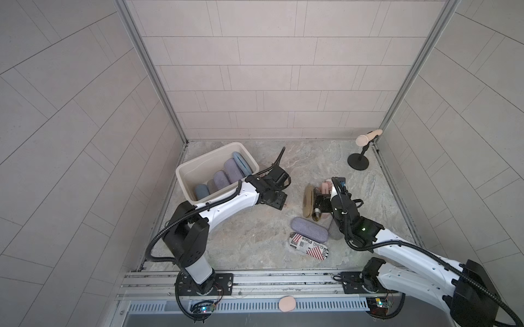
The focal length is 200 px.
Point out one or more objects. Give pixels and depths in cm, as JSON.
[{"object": "dark grey oval case", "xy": [212, 186], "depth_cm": 97.3}, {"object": "lilac case", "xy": [220, 179], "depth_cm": 95.2}, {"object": "plaid brown case", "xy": [316, 213], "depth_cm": 86.4}, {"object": "aluminium base rail", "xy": [315, 282], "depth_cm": 75.4}, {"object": "flag newspaper case front", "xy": [301, 243], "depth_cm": 80.9}, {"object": "pink microphone on black stand", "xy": [357, 161], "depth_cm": 110.4}]
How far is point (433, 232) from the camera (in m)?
0.823
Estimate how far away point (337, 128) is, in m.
1.208
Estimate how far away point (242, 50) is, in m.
0.866
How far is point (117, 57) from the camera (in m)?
0.735
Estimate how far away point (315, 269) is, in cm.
79.4
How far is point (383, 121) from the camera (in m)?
1.143
